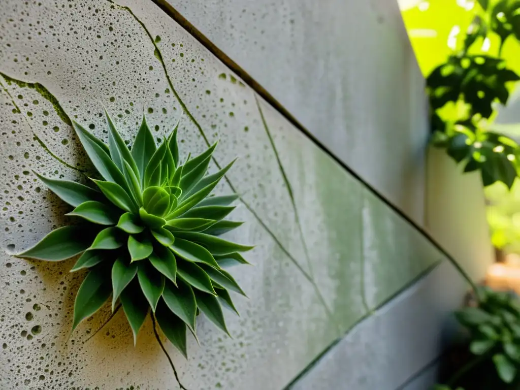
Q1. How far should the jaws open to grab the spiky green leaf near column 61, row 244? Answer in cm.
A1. 2.1 centimetres

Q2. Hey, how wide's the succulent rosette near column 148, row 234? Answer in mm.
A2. 188 millimetres

